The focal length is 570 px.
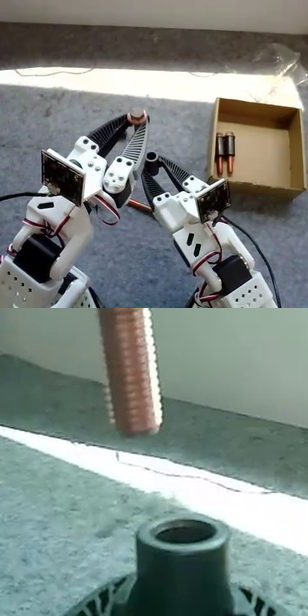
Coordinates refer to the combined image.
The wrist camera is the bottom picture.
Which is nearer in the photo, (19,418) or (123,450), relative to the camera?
(123,450)

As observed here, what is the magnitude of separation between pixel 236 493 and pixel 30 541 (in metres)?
0.153

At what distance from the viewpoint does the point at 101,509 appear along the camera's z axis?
16.83 inches

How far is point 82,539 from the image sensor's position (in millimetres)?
392

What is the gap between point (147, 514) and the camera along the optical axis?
0.414m

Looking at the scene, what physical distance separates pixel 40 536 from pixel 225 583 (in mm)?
303

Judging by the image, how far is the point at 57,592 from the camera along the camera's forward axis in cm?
34.5

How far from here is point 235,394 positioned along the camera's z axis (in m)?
0.570

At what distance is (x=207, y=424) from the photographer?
549 mm

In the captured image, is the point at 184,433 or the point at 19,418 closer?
the point at 184,433

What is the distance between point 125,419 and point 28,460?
1.376ft

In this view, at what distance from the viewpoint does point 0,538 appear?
1.324 feet

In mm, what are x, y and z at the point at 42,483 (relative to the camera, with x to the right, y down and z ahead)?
(-89, 18, 471)

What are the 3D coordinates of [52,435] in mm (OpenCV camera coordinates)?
(-95, -25, 556)

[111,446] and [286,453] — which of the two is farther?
[111,446]

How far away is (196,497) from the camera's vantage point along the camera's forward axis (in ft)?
1.408

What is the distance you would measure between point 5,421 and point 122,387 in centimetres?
51.3
